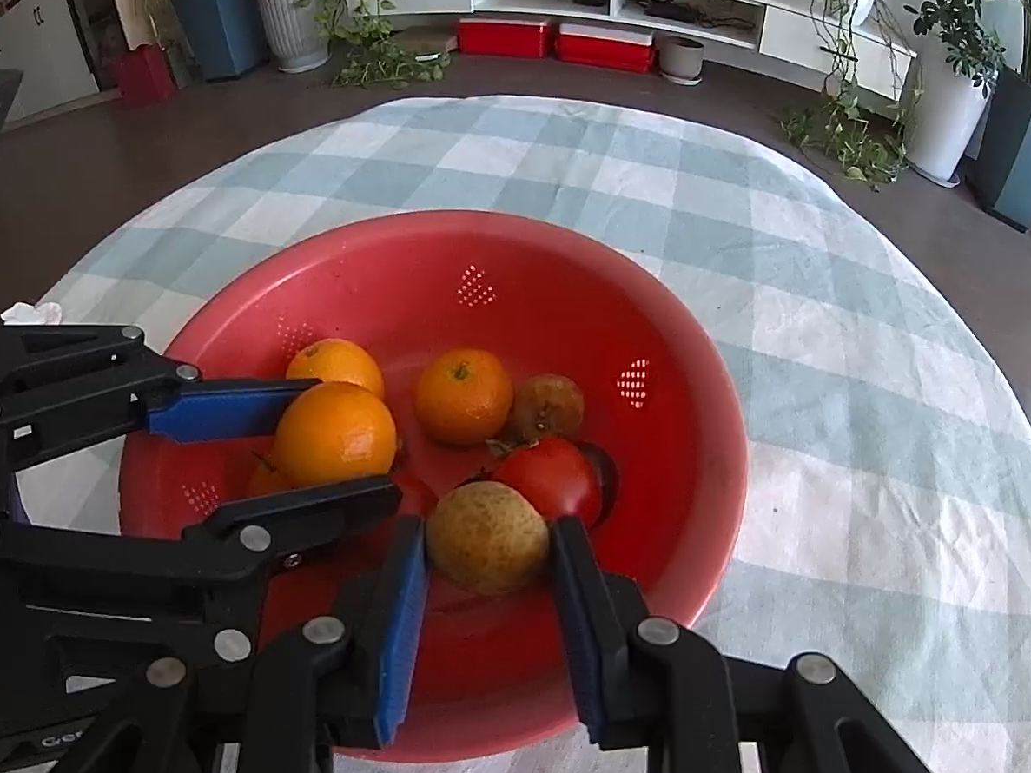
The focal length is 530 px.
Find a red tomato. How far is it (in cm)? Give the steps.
Location: (545, 481)
Endpoints: (516, 448), (600, 513)
Size in pixels = √((600 − 516)² + (513 − 448)²) = 106 px
Actual size ≈ 3.2 cm
Depth = focal length × actual size / size in pixels = 530 × 3.2 / 106 = 16.0 cm
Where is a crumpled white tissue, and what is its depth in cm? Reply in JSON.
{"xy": [33, 313], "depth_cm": 25.1}
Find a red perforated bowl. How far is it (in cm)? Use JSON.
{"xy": [667, 333], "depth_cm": 17.2}
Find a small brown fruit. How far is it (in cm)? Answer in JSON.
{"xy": [547, 407], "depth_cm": 19.3}
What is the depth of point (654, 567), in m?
0.130
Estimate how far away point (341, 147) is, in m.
0.371
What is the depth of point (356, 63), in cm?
168.4
